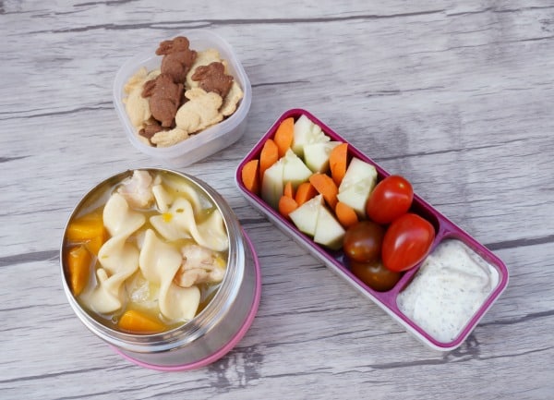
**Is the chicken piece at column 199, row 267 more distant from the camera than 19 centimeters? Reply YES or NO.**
YES.

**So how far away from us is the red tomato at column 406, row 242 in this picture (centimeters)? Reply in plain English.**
From the lens, the red tomato at column 406, row 242 is about 49.5 centimeters away.

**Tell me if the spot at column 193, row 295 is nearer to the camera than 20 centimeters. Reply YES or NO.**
NO.

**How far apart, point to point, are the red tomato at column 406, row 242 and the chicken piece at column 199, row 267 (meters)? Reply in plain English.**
The real-world distance between the red tomato at column 406, row 242 and the chicken piece at column 199, row 267 is approximately 0.110 meters.

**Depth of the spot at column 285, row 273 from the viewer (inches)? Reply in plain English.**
The spot at column 285, row 273 lies at roughly 21.7 inches from the camera.

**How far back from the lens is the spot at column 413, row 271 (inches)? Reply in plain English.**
The z-distance from the camera to the spot at column 413, row 271 is 20.3 inches.

